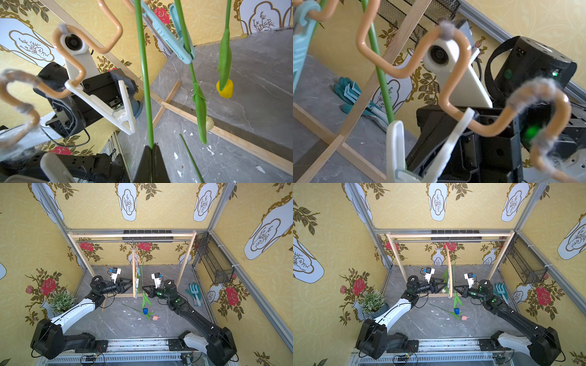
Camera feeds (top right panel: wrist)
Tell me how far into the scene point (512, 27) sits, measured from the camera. 69.6 centimeters
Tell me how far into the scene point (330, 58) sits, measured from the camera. 74.6 centimeters
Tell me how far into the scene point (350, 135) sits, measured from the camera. 54.4 centimeters
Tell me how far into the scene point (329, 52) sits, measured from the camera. 74.1 centimeters
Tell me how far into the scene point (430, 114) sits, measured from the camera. 21.4 centimeters
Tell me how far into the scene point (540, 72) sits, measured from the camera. 24.0 centimeters
